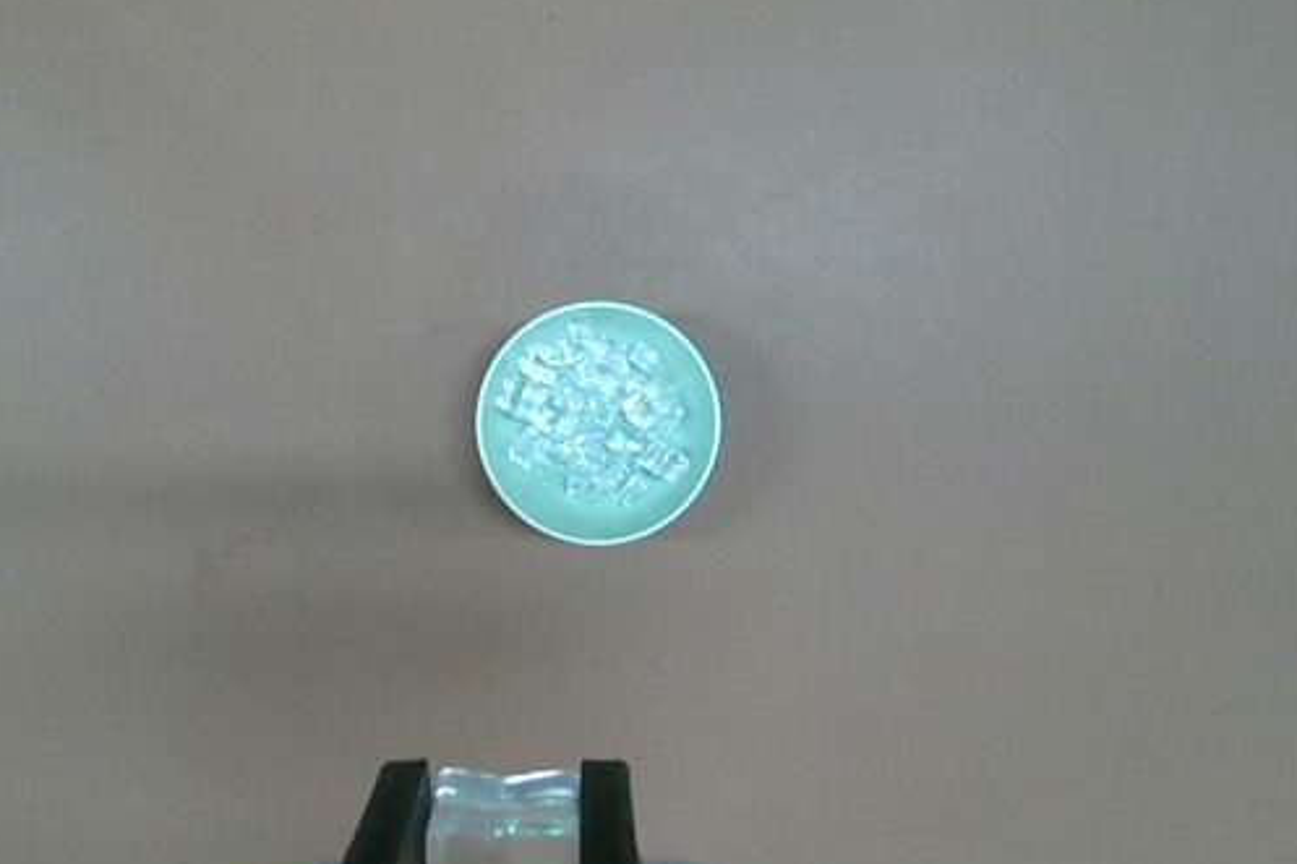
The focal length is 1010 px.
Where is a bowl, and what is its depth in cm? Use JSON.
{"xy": [596, 523], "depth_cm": 58.3}
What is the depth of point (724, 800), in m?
0.634
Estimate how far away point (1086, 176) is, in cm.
58.0
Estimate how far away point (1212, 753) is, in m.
0.618
